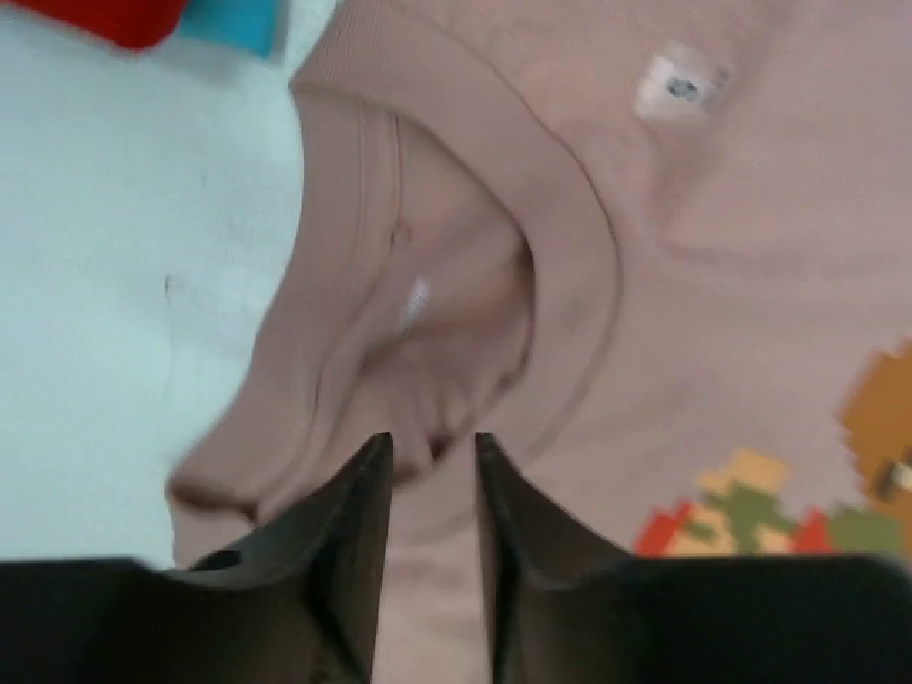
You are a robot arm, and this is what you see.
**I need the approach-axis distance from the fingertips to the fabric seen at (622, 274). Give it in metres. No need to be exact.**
0.05

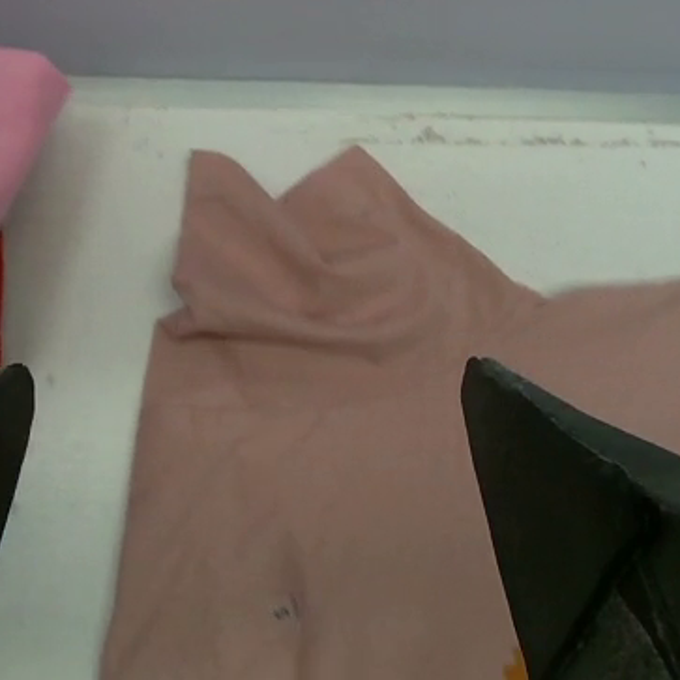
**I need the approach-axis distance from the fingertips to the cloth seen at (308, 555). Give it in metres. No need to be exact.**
0.04

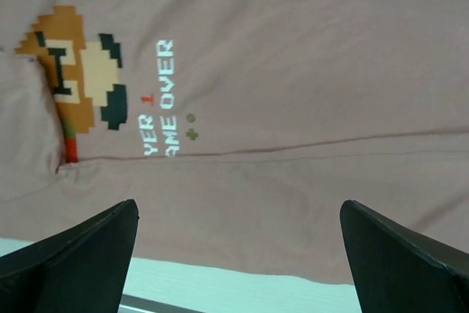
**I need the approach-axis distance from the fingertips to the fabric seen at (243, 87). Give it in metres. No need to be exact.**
0.14

